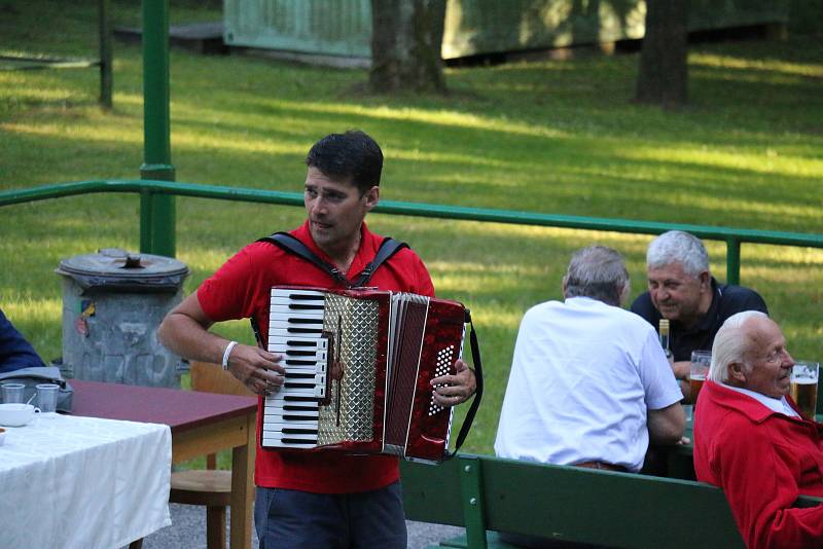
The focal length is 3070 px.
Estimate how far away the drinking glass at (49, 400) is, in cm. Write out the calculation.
Edges: (47, 383), (47, 413)
Actual span ≈ 9.6 cm
Span in the image = 413 - 383 = 30 px
Distance from the camera = focal length × actual span / span in the image = 3070 × 9.6 / 30 = 982.4 cm
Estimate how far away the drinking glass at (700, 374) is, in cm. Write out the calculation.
Edges: (701, 350), (692, 403)
Actual span ≈ 21.0 cm
Span in the image = √((701 - 692)² + (403 - 350)²) = 54 px
Distance from the camera = focal length × actual span / span in the image = 3070 × 21.0 / 54 = 1193.9 cm
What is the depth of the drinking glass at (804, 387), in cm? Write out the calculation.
Edges: (808, 361), (804, 418)
Actual span ≈ 21.1 cm
Span in the image = √((808 - 804)² + (418 - 361)²) = 57 px
Distance from the camera = focal length × actual span / span in the image = 3070 × 21.1 / 57 = 1136.4 cm
